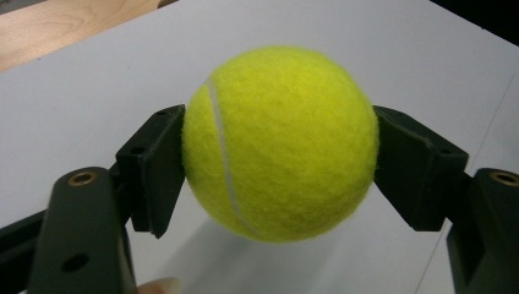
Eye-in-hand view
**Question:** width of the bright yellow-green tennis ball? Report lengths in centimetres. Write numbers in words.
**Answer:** Five centimetres

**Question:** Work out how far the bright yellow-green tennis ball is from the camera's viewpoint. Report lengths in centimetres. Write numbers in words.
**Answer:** Six centimetres

